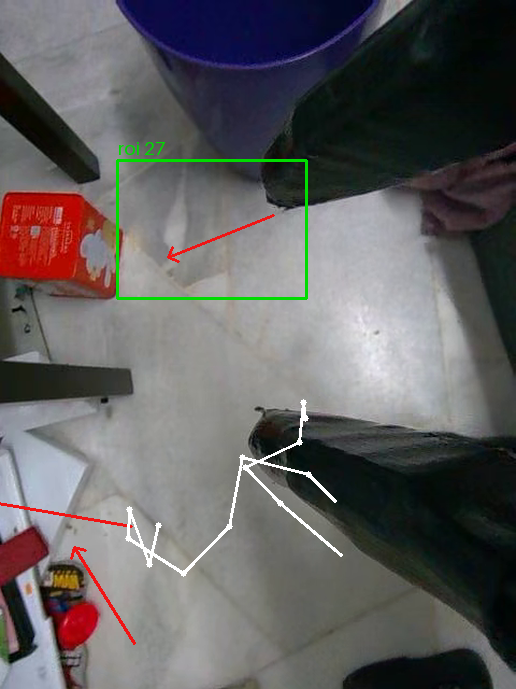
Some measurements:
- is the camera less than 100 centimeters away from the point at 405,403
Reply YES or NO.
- YES
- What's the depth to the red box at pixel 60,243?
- about 55.1 centimeters
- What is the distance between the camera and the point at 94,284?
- about 59.6 centimeters
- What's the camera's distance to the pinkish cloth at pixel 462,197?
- about 56.4 centimeters
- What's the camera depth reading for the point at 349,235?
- about 64.1 centimeters
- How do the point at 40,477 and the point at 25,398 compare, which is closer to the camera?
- the point at 25,398
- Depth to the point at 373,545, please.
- about 6.0 centimeters
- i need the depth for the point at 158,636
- about 60.7 centimeters
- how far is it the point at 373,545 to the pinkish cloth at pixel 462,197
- about 60.7 centimeters
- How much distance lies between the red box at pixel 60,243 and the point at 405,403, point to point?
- about 51.1 centimeters
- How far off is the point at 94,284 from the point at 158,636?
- about 49.8 centimeters
